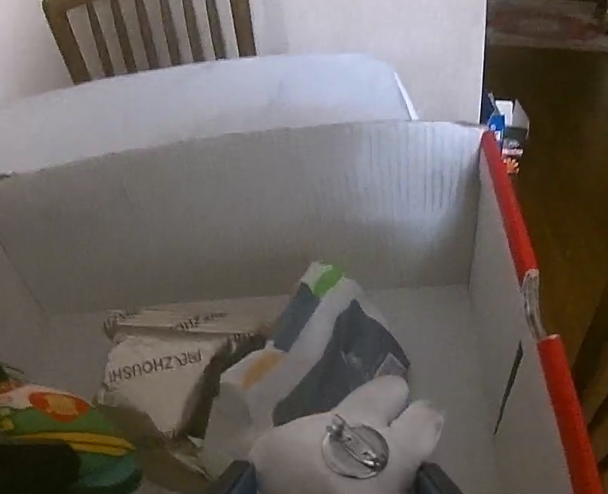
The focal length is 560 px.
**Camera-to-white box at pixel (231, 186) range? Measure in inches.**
~11.0 inches

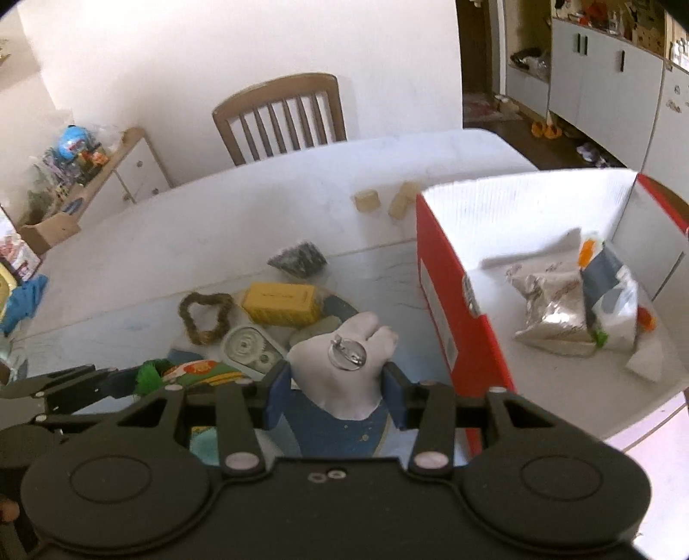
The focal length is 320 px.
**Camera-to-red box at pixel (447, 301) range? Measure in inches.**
~8.8 inches

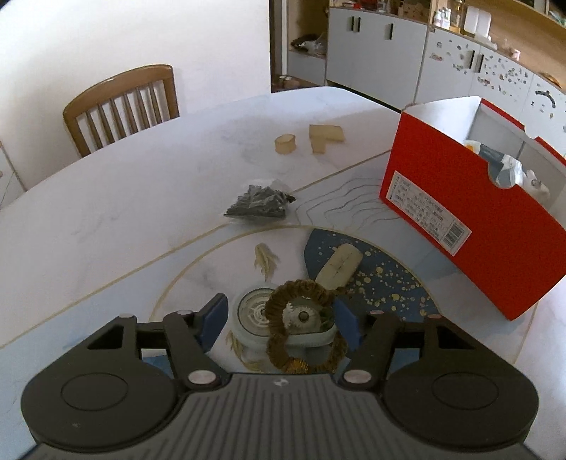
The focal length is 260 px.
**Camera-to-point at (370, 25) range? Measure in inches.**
~61.0 inches

